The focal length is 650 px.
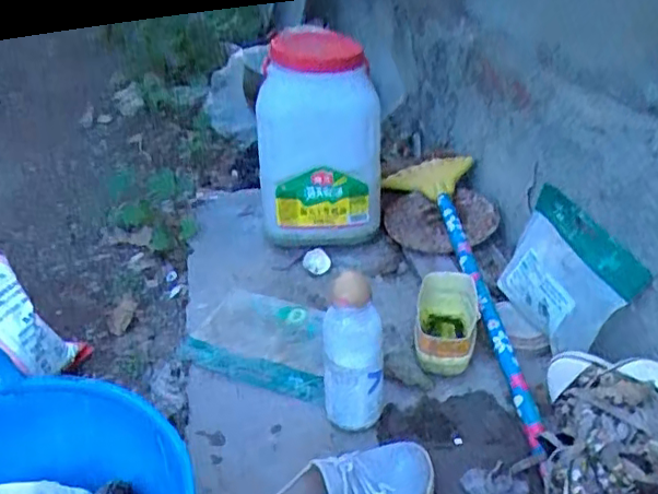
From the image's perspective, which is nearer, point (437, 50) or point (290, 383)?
point (290, 383)

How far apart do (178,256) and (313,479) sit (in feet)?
2.11

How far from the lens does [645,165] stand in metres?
0.72

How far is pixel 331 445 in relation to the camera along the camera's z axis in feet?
2.42

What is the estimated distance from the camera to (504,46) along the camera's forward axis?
1.06 m

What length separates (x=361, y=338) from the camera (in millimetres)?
678

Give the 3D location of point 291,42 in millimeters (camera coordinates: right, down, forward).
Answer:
(-57, -312, 986)

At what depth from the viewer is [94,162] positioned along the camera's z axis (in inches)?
62.90

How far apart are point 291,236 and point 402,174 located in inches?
9.54

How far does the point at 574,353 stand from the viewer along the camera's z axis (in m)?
0.77

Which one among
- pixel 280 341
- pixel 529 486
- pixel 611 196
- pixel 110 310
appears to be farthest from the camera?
pixel 110 310

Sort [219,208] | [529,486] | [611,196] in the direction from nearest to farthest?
[529,486] < [611,196] < [219,208]

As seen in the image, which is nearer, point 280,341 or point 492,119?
point 280,341

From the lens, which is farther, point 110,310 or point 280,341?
point 110,310

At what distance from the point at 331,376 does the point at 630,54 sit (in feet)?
1.70

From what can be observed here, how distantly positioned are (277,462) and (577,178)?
0.53 meters

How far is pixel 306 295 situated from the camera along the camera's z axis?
97.5 cm

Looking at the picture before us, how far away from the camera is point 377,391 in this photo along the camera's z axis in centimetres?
72.3

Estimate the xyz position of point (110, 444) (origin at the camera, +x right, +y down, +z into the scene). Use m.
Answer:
(-0.224, 0.203, 0.666)

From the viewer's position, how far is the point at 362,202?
1047 mm

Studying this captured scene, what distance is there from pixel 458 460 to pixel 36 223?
1053 mm

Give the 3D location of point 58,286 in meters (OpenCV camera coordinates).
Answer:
(-0.485, 0.072, 1.163)

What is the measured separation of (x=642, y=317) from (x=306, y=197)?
1.645ft
